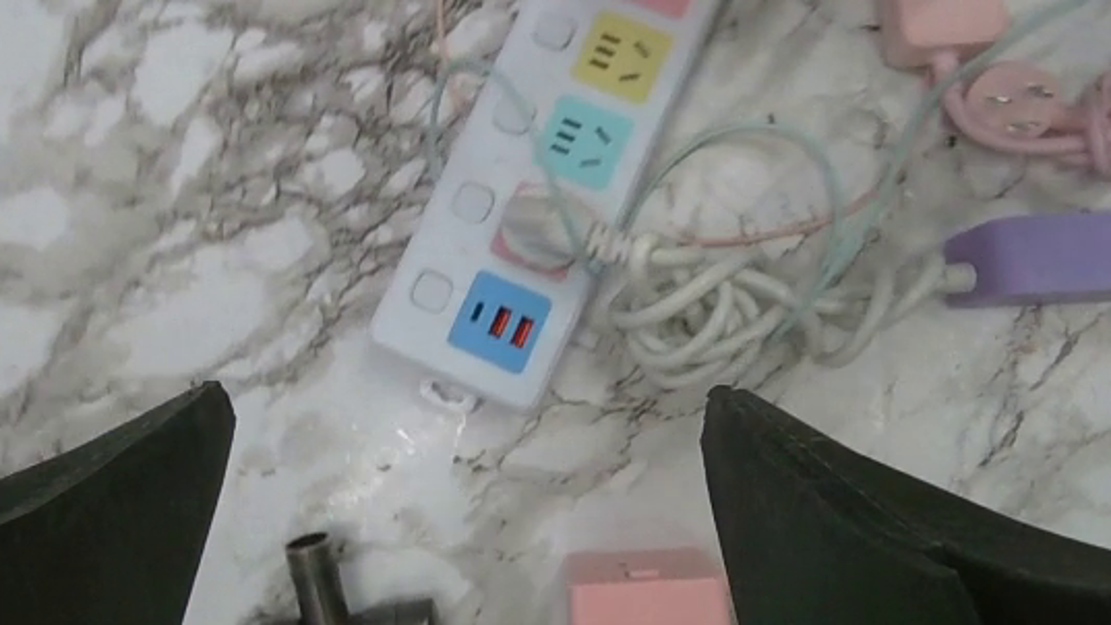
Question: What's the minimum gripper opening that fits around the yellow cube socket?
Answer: Approximately 3.4 centimetres

